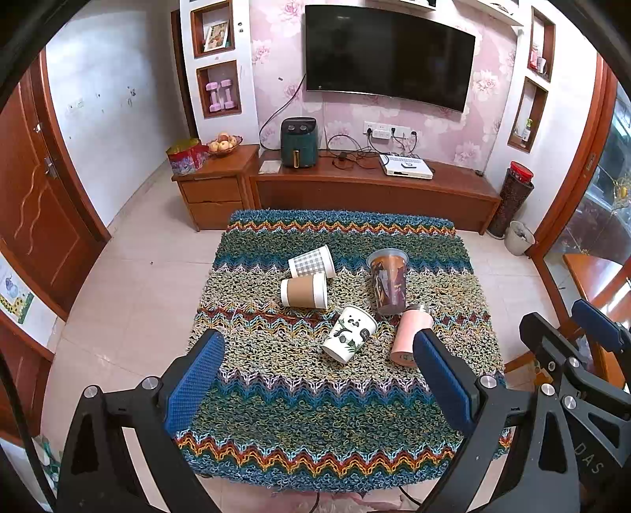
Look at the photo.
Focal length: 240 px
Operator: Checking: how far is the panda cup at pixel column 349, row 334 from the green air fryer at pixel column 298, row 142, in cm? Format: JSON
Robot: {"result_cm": 120.3}
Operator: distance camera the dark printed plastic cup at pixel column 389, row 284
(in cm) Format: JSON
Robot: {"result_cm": 43.2}
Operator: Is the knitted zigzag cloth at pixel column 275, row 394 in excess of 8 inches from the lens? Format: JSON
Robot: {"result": true}
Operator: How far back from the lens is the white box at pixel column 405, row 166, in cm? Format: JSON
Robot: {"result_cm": 138.0}
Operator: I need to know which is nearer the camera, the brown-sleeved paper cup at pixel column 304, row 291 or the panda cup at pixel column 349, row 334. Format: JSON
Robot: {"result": "panda cup"}
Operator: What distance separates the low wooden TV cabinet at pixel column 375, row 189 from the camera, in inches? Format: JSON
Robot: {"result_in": 54.4}
